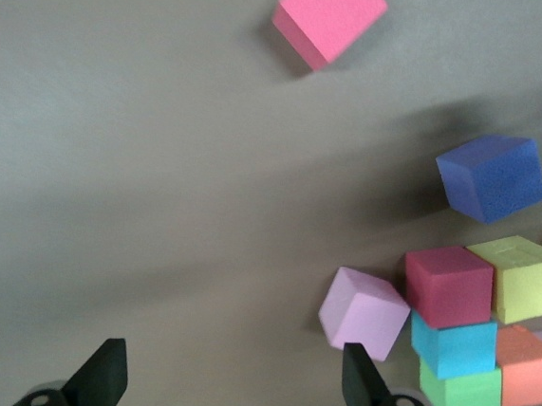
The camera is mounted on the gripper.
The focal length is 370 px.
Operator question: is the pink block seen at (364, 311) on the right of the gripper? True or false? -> true
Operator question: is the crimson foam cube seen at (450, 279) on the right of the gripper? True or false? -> true
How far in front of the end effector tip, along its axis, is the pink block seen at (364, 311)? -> Looks like 18.6 centimeters.
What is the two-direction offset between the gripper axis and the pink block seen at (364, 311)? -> The gripper should go 11.2 centimeters to the right and 4.1 centimeters down.
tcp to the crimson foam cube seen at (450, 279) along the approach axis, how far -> 18.5 centimeters ahead.
